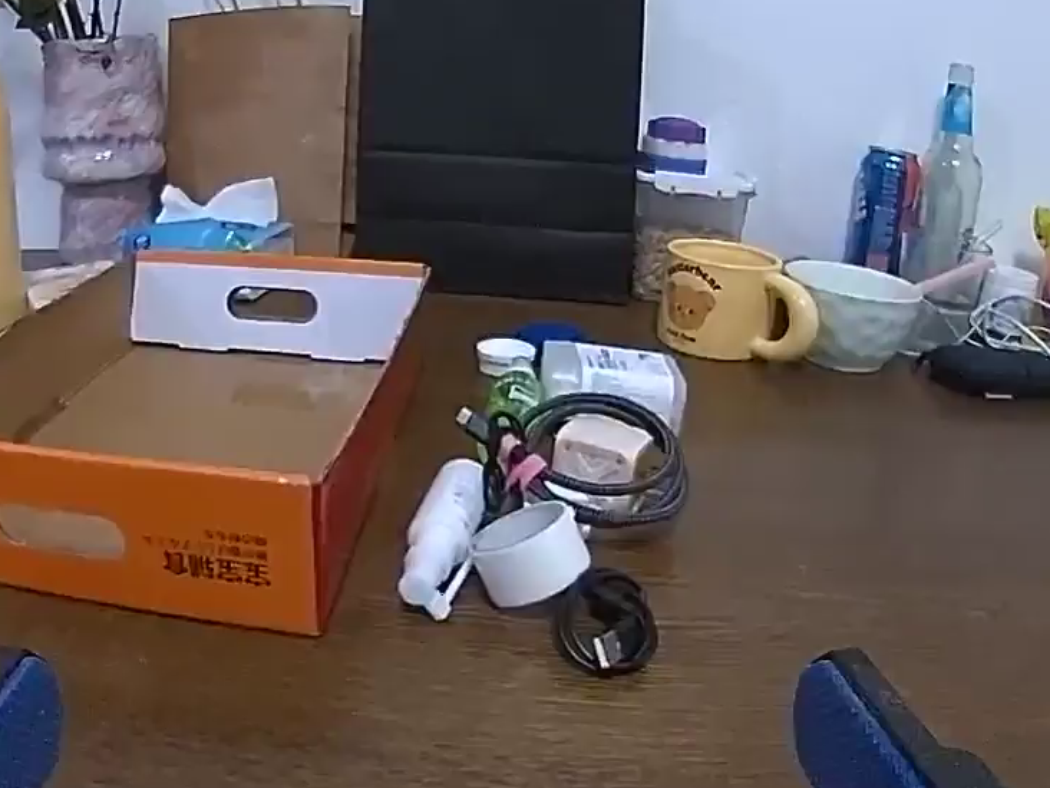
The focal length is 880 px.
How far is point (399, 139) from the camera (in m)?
0.763
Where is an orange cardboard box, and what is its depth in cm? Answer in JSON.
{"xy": [231, 368], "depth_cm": 59.4}
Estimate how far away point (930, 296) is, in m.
0.626
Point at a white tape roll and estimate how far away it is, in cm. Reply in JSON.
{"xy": [534, 549], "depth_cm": 33.6}
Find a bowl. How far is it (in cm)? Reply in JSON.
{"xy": [869, 309], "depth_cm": 60.6}
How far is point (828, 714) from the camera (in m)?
0.095
